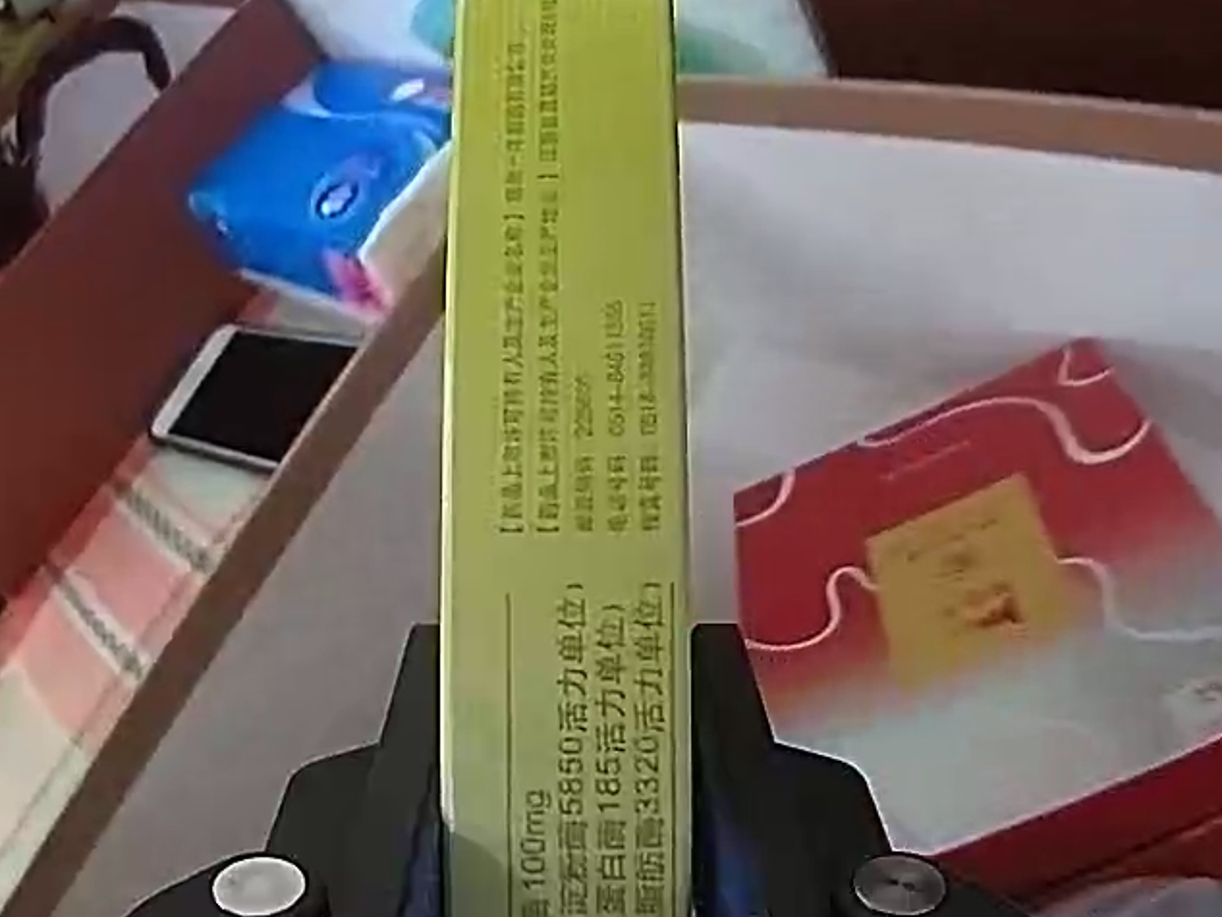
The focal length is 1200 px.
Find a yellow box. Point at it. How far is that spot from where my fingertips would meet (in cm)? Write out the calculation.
Where the fingertips would meet: at (578, 678), depth ≈ 12.9 cm
Yellow box: at (562, 421), depth ≈ 10.2 cm
Forward = object depth − fingertip depth = 10.2 − 12.9 = -2.7 cm
Right of the fingertips ≈ -0.2 cm
Down from the fingertips ≈ -3.0 cm
Total distance = √(forward² + right² + down²) = √((-2.7)² + (-0.2)² + (-3.0)²) = 4.0 cm
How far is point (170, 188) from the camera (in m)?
0.50
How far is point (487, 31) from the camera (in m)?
0.11
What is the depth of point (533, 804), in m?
0.09
